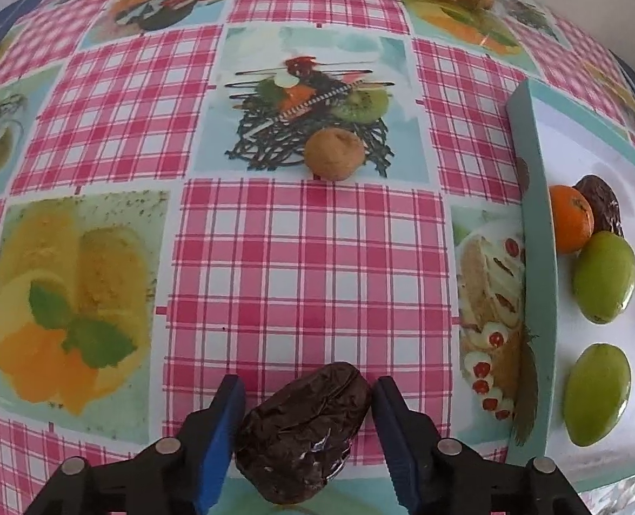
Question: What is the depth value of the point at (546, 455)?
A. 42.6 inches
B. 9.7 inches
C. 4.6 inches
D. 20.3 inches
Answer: C

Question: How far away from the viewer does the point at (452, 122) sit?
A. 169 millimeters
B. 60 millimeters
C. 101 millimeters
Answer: A

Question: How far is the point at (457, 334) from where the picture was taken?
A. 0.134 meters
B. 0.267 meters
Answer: A

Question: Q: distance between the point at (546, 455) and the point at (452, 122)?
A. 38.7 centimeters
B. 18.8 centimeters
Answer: B

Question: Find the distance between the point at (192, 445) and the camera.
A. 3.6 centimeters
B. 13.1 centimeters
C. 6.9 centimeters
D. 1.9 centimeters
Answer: C

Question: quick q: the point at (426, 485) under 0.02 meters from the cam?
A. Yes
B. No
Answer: B

